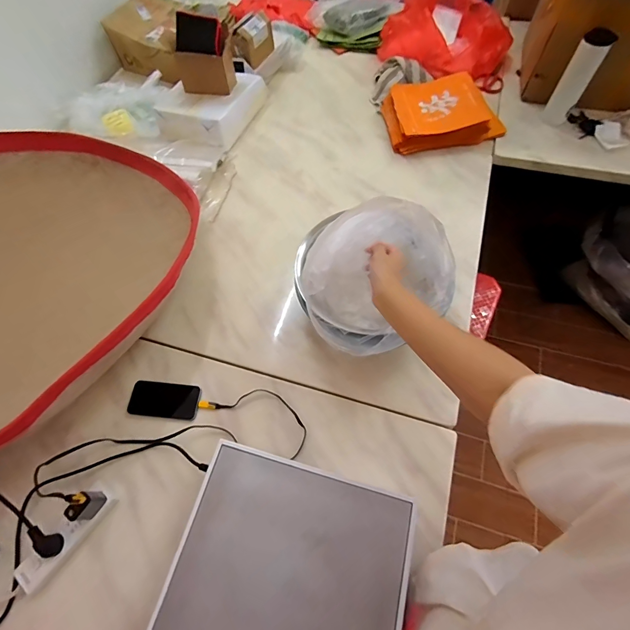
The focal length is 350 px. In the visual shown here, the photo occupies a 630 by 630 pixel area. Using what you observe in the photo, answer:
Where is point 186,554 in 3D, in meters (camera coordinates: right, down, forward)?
(-0.177, 0.329, 0.476)

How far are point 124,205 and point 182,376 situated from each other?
0.516m

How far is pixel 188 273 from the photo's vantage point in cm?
86.9

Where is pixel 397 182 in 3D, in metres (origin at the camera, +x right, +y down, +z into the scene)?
(0.228, -0.365, 0.956)

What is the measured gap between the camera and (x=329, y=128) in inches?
42.91

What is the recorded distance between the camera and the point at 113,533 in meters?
0.619

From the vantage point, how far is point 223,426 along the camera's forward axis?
0.691m

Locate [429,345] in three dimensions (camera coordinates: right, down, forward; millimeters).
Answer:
(151, 41, 458)

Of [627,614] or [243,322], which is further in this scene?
[243,322]

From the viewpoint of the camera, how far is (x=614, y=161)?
0.950m

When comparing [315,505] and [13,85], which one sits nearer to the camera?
[315,505]

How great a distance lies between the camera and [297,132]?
1.097 m

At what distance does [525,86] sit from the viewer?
107.9cm

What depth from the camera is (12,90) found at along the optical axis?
3.306 feet

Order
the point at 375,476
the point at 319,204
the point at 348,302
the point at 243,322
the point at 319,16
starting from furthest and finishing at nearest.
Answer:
the point at 319,16 > the point at 319,204 > the point at 243,322 > the point at 348,302 > the point at 375,476

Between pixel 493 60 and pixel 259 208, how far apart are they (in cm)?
91.8

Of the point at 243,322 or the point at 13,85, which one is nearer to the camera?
the point at 243,322

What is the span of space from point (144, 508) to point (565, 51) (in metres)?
1.457

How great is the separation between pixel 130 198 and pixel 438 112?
900mm

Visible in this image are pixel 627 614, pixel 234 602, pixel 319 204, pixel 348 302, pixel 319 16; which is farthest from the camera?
pixel 319 16

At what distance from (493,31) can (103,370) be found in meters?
1.427

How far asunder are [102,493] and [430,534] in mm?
581

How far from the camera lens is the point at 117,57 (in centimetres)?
128.0
